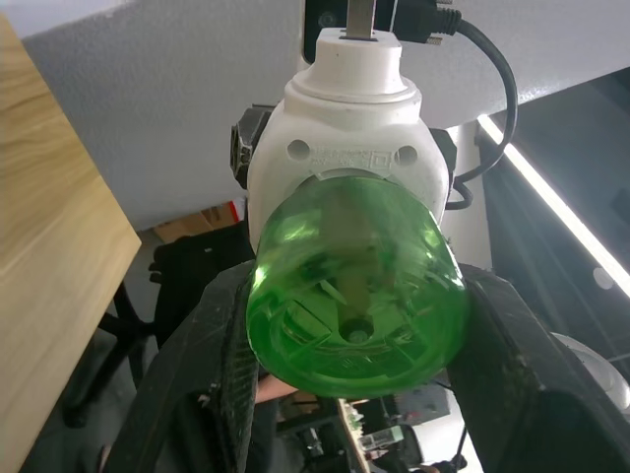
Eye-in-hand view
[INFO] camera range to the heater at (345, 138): 3.8 in
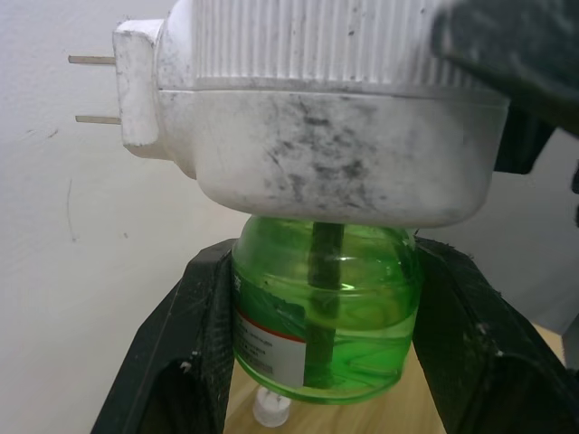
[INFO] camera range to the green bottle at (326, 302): 2.6 in
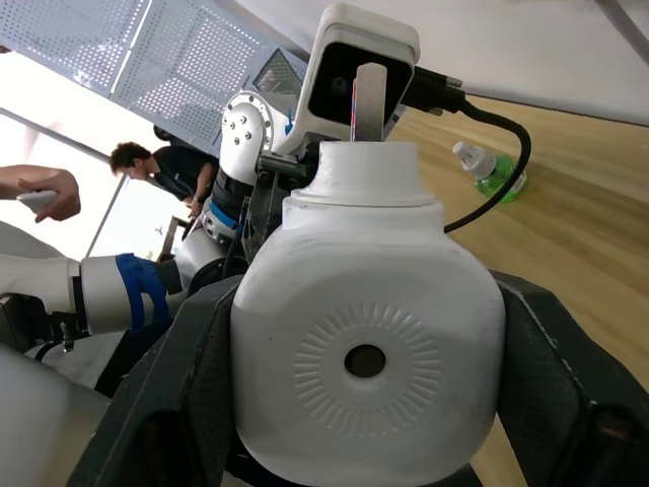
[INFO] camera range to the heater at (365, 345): 3.2 in
